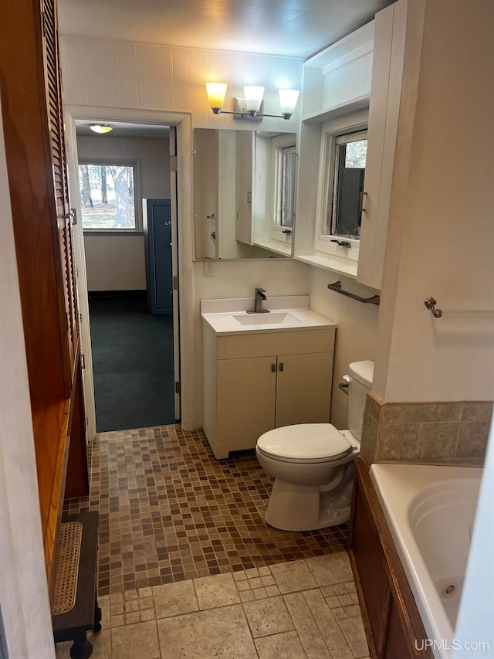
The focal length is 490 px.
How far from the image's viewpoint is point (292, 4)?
2.19 meters

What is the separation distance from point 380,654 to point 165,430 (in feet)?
6.81

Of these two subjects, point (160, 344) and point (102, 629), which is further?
point (160, 344)

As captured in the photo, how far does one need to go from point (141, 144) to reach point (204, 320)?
447 centimetres

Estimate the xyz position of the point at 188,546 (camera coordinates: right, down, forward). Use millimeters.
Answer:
(-278, 1035, 2342)

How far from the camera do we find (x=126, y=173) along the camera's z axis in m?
6.91

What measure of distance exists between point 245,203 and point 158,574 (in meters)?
2.24

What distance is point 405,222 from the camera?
1.79 m

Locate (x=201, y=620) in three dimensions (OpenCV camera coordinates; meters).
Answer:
(-0.18, 1.14, 1.93)

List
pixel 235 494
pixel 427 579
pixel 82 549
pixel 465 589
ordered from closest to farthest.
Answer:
pixel 465 589 < pixel 427 579 < pixel 82 549 < pixel 235 494

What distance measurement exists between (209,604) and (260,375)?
53.0 inches

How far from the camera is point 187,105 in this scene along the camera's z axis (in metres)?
2.96

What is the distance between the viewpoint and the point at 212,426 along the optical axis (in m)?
3.13

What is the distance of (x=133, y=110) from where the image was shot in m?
2.88

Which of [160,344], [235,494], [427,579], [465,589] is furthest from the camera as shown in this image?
[160,344]

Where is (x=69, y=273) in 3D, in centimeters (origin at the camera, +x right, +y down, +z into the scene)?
(-68, -21, 187)

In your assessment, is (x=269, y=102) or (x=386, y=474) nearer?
(x=386, y=474)

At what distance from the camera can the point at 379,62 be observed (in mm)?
2096

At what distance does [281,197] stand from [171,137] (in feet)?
2.65

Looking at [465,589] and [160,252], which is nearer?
[465,589]

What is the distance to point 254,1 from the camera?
215 cm

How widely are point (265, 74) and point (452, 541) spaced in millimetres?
2743

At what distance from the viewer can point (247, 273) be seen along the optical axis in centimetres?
337
